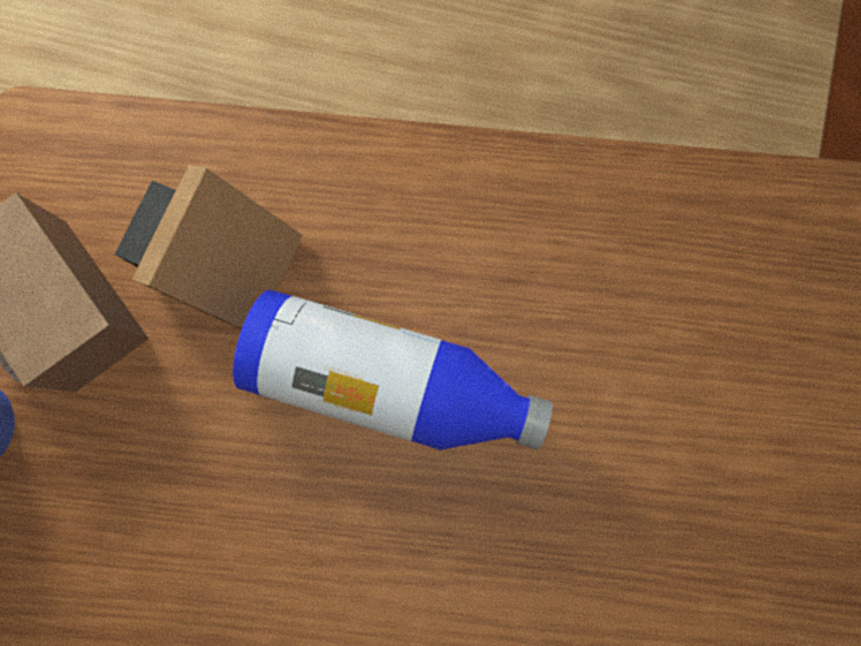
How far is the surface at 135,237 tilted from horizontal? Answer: 0 degrees.
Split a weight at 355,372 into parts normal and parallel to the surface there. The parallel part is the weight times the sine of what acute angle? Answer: 6 degrees.
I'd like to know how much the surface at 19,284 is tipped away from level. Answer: 0 degrees.
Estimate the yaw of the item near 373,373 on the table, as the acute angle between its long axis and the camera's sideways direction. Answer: 17 degrees.
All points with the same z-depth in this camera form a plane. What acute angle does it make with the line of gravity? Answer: 80 degrees.
